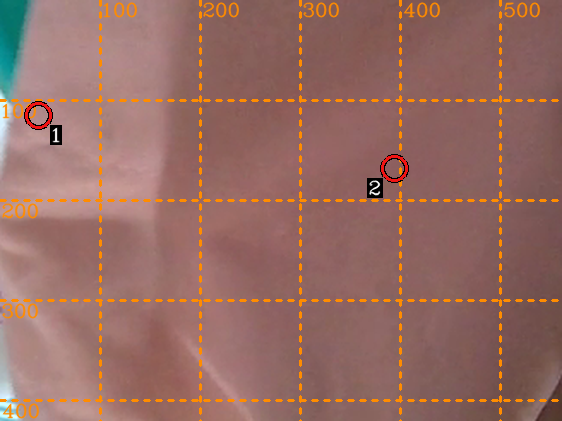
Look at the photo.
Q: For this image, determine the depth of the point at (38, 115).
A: 12.3 centimetres
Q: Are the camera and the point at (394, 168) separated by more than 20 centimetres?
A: no
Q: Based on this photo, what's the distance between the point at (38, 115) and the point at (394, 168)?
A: 6.3 centimetres
